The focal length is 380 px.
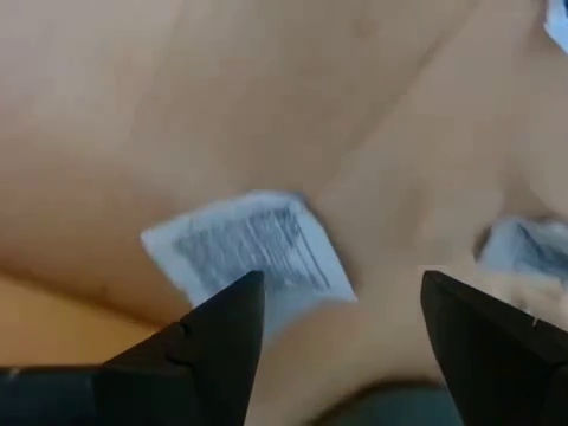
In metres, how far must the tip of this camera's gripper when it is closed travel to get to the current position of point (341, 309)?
0.021

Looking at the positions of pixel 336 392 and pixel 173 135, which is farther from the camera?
pixel 336 392

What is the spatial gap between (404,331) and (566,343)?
0.246ft

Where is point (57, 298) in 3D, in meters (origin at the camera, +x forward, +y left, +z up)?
(0.115, 0.066, -0.025)

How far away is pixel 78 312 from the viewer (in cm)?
11.4

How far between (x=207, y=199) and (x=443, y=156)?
0.059 m

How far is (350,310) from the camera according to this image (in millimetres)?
126

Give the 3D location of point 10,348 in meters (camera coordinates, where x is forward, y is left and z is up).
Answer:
(0.095, 0.066, -0.033)

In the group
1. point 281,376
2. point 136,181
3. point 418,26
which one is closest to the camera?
point 418,26

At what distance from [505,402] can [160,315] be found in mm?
102

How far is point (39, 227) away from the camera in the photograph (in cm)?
10.5

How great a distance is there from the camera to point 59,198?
0.326 ft

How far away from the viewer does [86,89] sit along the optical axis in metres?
0.082

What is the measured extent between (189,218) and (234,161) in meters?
0.022

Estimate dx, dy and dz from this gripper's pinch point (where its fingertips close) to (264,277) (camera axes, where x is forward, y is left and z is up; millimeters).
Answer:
(1, 22, 2)

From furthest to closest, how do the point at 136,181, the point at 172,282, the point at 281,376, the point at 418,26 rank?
the point at 281,376 → the point at 172,282 → the point at 136,181 → the point at 418,26

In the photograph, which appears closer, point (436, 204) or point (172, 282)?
point (436, 204)

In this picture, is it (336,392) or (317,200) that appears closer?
(317,200)

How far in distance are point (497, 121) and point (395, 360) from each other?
9.9cm

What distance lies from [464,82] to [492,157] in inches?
0.85

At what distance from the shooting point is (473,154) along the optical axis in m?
0.089

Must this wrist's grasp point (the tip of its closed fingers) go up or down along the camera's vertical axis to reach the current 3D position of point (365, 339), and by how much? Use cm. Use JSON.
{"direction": "down", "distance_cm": 2.5}

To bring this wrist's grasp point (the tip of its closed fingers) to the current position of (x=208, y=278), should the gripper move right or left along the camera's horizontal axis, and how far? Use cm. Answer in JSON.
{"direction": "left", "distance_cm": 3.9}

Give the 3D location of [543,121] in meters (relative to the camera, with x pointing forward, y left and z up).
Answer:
(0.083, -0.059, 0.021)

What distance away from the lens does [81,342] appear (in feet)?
0.351

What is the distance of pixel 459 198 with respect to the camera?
97mm

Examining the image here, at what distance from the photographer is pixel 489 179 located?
0.305 ft
